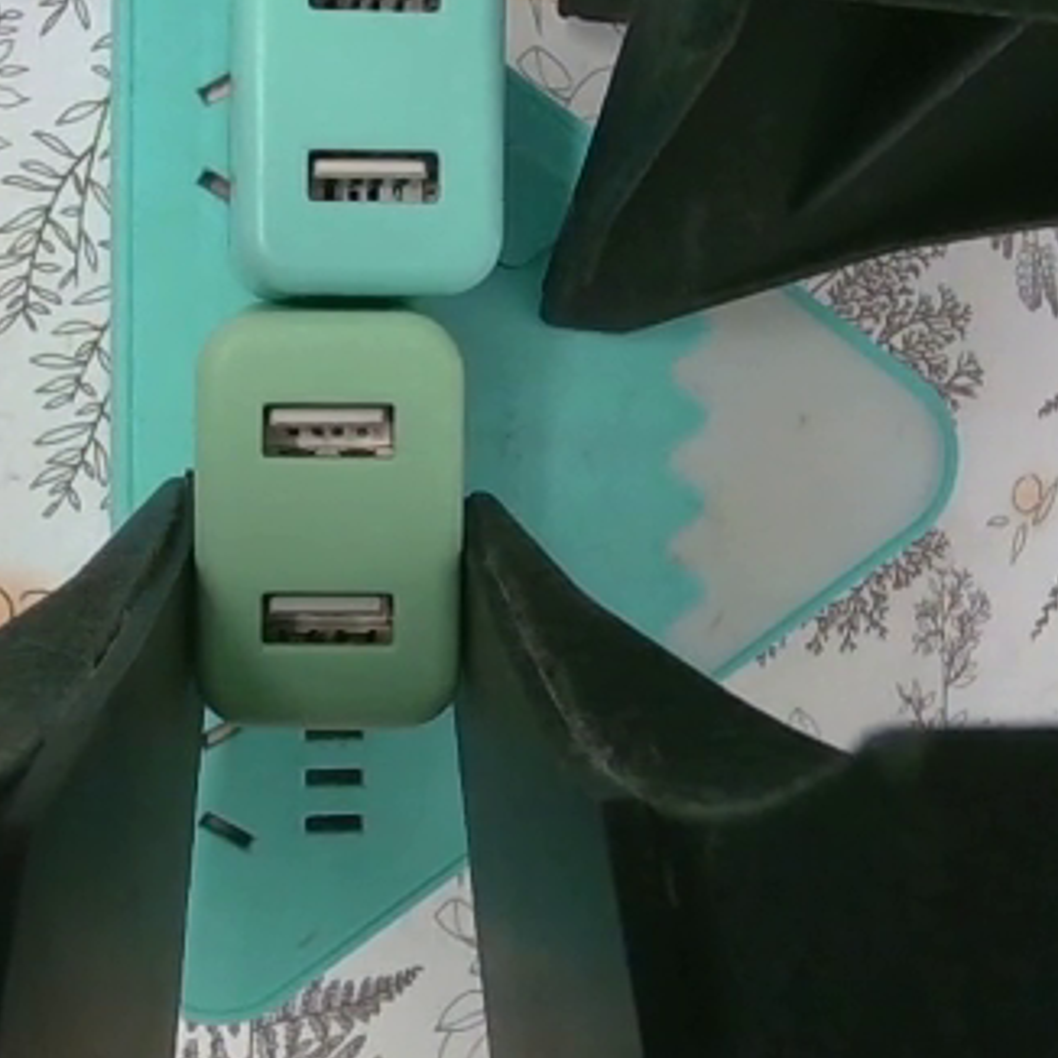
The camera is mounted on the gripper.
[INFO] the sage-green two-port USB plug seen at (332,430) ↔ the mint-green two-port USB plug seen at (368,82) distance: 3 centimeters.
